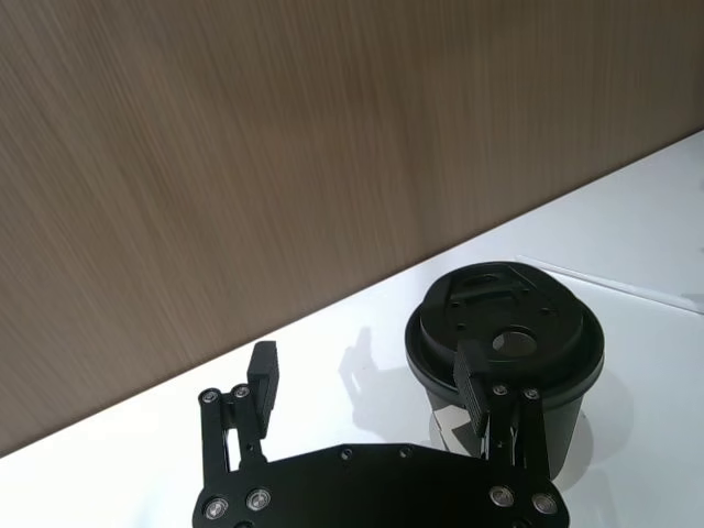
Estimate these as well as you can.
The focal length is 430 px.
Of the point at (510, 341) and the point at (94, 289), the one sitting further away is the point at (94, 289).
The distance separating the point at (136, 40) and the point at (94, 289) is roughly 18.0 cm.
Checking the point at (608, 26) against the point at (136, 40), the farther from the camera turns out to be the point at (608, 26).
For the point at (311, 314) versus the point at (306, 440), the deeper object is the point at (311, 314).
The camera is separated from the point at (39, 336) by 32.0 cm.
Between the point at (311, 314) and the point at (510, 341), the distance is 26.1 cm.
The actual distance between the point at (39, 336) and the point at (608, 26) is close to 59.7 cm.
